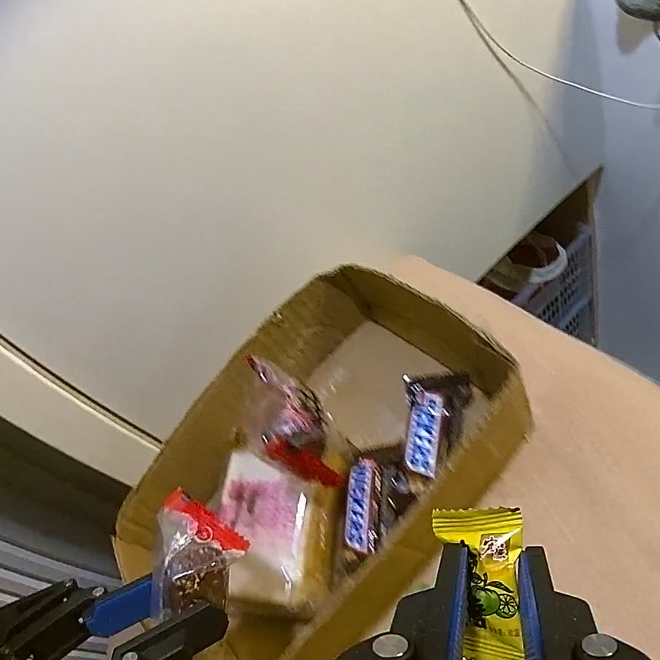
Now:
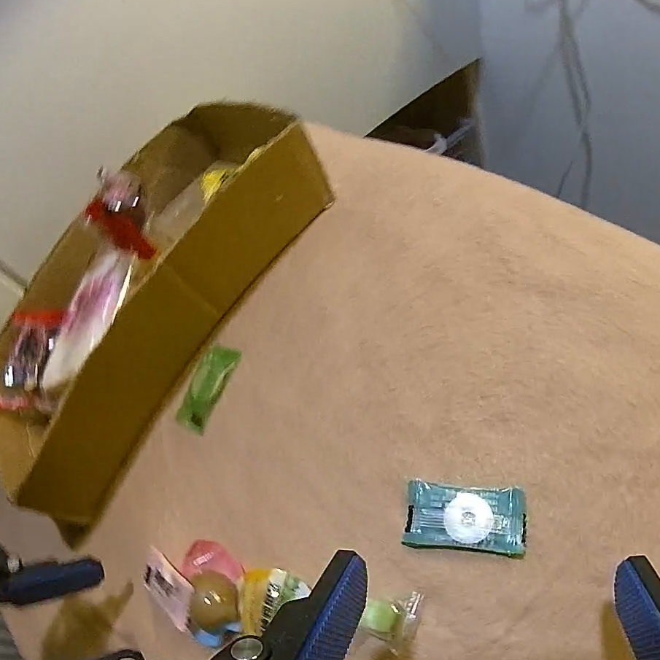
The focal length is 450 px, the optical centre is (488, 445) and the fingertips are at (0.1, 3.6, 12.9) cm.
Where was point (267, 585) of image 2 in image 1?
out of view
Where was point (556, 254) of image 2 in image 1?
out of view
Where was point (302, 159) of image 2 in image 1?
[519, 408]
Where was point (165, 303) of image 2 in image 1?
[390, 573]
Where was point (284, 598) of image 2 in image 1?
out of view
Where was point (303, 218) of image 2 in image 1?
[509, 455]
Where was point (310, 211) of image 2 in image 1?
[512, 445]
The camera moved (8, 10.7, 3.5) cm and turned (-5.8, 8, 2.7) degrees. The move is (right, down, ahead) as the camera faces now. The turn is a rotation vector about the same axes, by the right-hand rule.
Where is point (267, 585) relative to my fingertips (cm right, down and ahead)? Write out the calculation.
Same point in image 1: out of view, so can't triangulate
Depth by eye: about 15.1 cm
Right of the camera: about -8.5 cm
Down from the camera: about 5.3 cm
From the fingertips = (right, down, depth) - fingertips = (-8.5, 5.3, 15.1) - (0.1, 3.6, 12.9) = (-8.6, 1.7, 2.2) cm
Between the fingers? no
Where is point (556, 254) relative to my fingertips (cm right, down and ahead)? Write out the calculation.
Same point in image 1: out of view, so can't triangulate
Depth by eye: about 19.4 cm
Right of the camera: about 3.2 cm
Down from the camera: about -8.9 cm
From the fingertips = (right, down, depth) - fingertips = (3.2, -8.9, 19.4) - (0.1, 3.6, 12.9) = (3.1, -12.5, 6.5) cm
Between the fingers? no
